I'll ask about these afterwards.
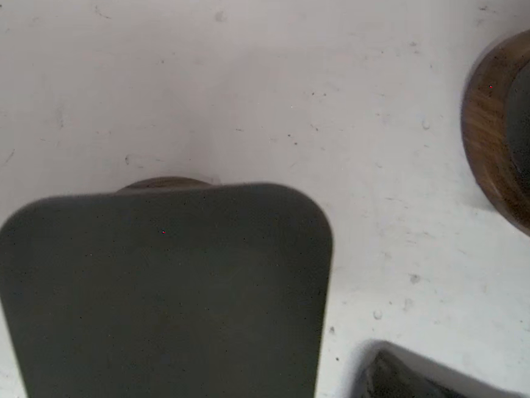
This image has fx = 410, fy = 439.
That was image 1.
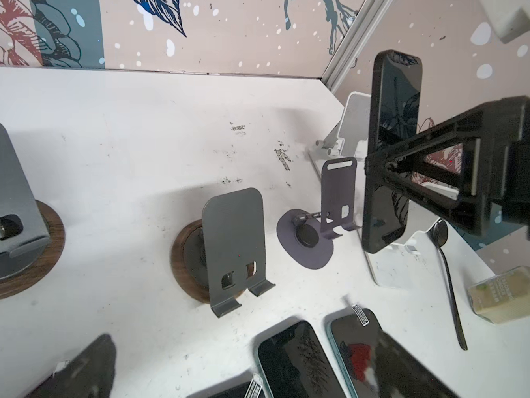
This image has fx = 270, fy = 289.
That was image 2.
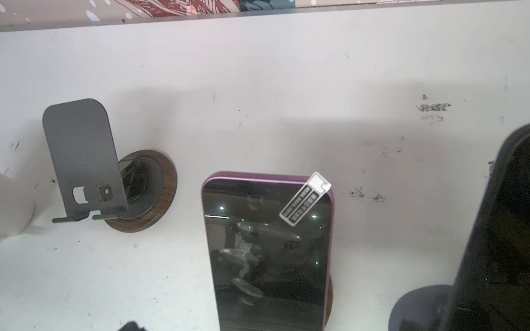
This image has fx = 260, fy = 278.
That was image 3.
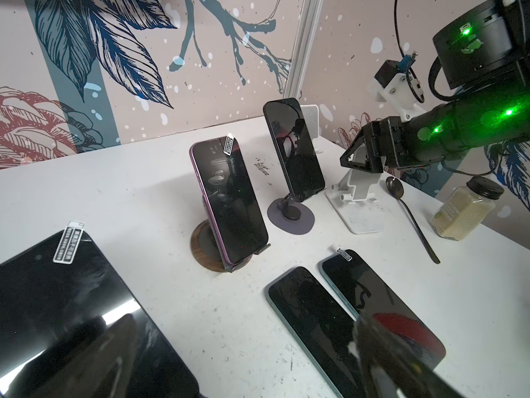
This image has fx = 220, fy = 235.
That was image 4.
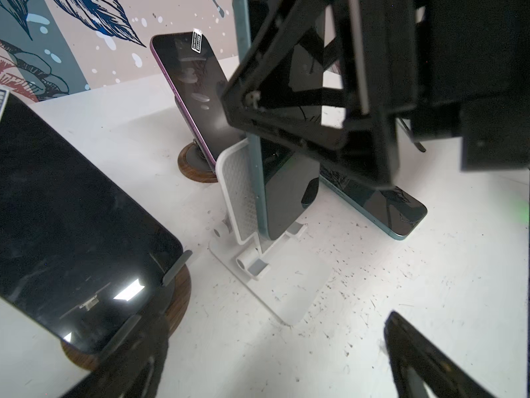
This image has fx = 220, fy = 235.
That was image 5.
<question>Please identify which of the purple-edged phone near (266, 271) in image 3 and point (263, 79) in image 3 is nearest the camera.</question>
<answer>The purple-edged phone near (266, 271) in image 3</answer>
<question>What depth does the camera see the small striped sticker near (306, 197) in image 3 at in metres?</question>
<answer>About 0.129 m</answer>
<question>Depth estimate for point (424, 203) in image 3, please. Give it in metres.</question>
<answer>About 0.238 m</answer>
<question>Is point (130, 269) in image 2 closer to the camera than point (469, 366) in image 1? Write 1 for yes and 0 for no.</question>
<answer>0</answer>
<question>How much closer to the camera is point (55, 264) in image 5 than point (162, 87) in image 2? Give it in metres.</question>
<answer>0.307 m</answer>
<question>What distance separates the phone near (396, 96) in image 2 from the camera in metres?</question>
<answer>About 0.210 m</answer>
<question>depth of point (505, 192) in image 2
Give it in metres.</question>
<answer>About 0.146 m</answer>
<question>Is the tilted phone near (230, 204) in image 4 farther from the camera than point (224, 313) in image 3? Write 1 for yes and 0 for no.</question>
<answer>1</answer>
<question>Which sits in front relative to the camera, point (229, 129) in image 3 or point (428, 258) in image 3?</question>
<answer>Point (428, 258) in image 3</answer>
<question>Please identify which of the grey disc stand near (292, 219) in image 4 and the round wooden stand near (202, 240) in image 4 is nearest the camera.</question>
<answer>The round wooden stand</answer>
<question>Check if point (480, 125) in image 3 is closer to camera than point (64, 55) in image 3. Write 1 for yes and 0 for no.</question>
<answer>1</answer>
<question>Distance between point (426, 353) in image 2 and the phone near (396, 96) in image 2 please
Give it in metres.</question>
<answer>About 0.301 m</answer>
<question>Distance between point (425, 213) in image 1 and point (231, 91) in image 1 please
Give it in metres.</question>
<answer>About 0.097 m</answer>
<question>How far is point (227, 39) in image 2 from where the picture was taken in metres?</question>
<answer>About 0.527 m</answer>
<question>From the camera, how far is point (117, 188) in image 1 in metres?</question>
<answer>About 0.168 m</answer>
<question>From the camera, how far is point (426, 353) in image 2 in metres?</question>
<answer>About 0.349 m</answer>
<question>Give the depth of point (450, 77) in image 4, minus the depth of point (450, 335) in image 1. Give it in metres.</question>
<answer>0.058 m</answer>
